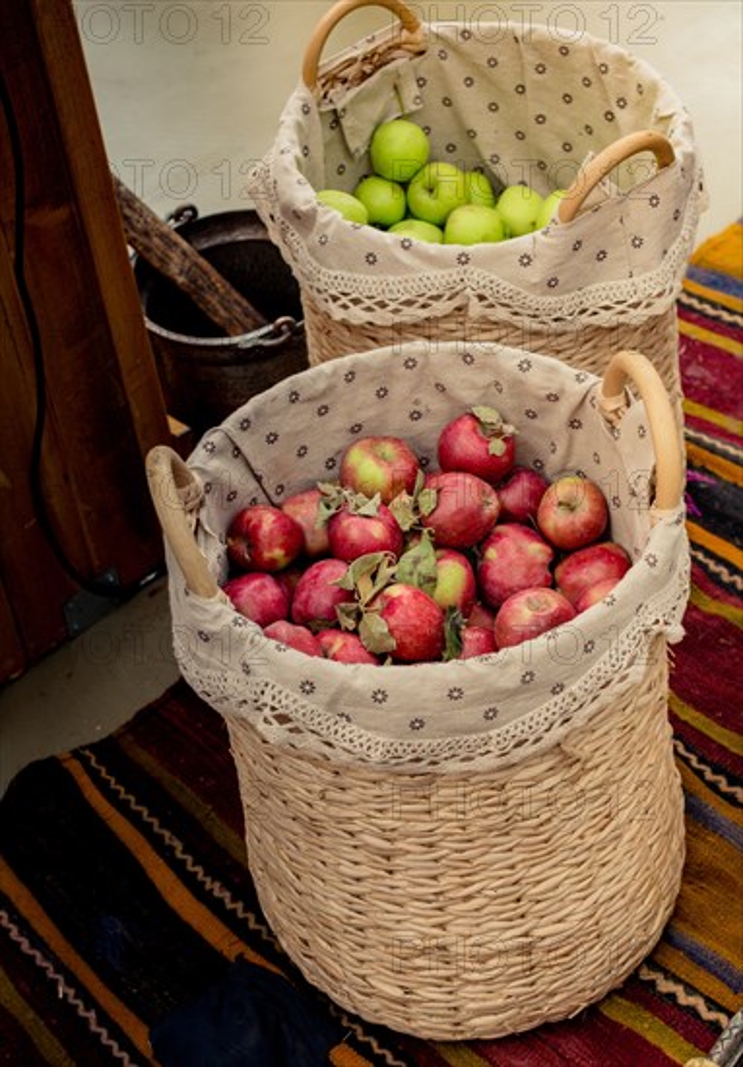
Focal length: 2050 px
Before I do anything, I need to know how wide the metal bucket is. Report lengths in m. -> 0.24 m.
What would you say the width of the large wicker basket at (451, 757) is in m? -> 0.34 m.
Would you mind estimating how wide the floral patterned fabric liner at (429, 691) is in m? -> 0.38 m.
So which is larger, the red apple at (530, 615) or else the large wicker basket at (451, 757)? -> The large wicker basket.
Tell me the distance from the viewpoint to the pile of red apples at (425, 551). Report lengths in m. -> 1.65 m.
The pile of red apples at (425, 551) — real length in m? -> 0.31 m.
